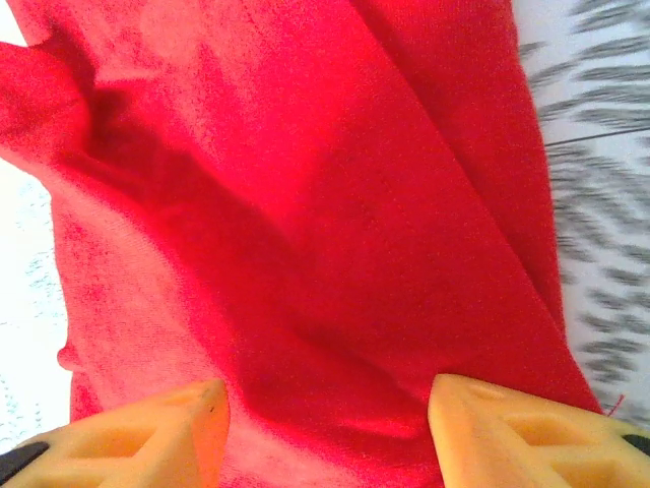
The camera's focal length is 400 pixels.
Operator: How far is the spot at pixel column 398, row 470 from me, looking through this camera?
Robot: approx. 9.3 cm
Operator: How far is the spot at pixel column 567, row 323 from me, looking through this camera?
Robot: approx. 8.2 cm
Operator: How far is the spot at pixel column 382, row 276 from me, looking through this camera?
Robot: approx. 9.6 cm
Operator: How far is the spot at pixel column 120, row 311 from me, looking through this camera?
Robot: approx. 14.1 cm
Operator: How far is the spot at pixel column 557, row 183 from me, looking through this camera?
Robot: approx. 8.2 cm
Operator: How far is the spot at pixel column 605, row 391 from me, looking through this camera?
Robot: approx. 7.9 cm
